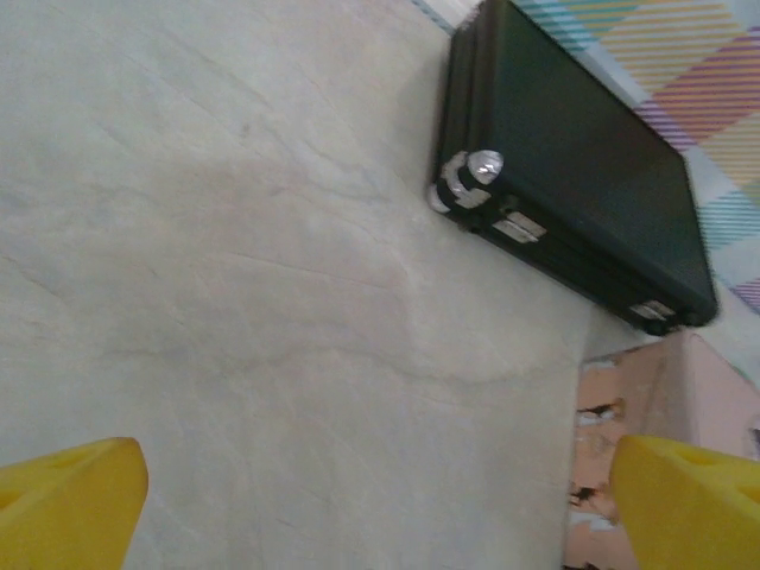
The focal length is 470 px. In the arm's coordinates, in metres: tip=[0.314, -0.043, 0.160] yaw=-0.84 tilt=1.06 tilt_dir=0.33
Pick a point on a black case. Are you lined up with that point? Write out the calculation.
Black case: at (582, 166)
Where the gripper would land, going straight down: (185, 496)
Gap right in the picture ~ 0.235 m
Gap up in the picture ~ 0.235 m
Picture right, in the arm's axes = (cos(yaw), sin(yaw)) = (cos(-0.84), sin(-0.84)) = (0.667, -0.745)
Picture up, in the arm's axes = (-sin(yaw), cos(yaw)) = (0.745, 0.667)
Move = gap right * picture right + gap up * picture up = 0.235 * (0.667, -0.745) + 0.235 * (0.745, 0.667) = (0.332, -0.018) m
Target = tip + move = (0.314, -0.043) + (0.332, -0.018) = (0.646, -0.061) m
Length of the move = sqrt(0.332**2 + (-0.018)**2) = 0.332 m
Lined up (within 0.02 m)? 0.332 >= 0.02, so no
